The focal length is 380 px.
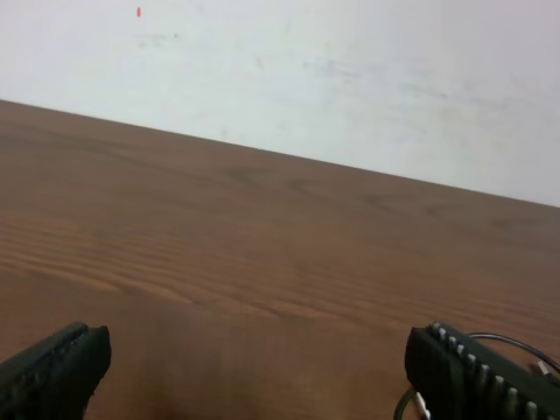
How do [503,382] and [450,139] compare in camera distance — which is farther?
[450,139]

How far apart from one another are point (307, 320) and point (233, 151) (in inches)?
13.12

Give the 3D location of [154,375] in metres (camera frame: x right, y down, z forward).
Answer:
(-0.086, 0.114, 0.255)

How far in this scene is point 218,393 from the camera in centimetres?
25.6

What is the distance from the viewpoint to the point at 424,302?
1.259 feet

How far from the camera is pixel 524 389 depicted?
0.210 ft

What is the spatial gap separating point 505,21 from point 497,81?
0.260 ft

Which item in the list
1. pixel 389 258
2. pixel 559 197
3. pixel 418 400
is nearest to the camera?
pixel 418 400

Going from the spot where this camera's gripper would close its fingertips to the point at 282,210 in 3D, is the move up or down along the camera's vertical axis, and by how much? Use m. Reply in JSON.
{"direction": "up", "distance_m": 0.033}

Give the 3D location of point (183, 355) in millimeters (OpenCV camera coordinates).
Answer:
(-71, 106, 274)

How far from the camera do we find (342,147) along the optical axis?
61.6 cm

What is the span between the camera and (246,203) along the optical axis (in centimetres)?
47.1

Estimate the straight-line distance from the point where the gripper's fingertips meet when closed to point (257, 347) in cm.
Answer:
21.3

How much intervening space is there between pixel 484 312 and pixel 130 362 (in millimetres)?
339

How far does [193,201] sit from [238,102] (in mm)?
203

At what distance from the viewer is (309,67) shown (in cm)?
55.0

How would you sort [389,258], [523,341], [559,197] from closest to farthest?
[523,341], [389,258], [559,197]

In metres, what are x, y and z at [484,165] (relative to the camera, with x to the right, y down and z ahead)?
(0.335, -0.074, 0.636)

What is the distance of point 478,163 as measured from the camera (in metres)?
0.64

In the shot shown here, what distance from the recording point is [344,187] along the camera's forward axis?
22.29 inches

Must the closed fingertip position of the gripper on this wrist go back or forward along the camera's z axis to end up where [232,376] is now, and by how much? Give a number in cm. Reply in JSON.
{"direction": "forward", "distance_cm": 17.4}

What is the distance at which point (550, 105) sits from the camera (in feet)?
1.92

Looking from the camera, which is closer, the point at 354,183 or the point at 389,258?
the point at 389,258

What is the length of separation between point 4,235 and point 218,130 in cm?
34.2

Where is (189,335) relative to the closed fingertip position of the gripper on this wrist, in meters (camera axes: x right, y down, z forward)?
(-0.064, 0.063, 0.194)

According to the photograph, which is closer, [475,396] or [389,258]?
[475,396]

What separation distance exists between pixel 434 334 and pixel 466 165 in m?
0.61
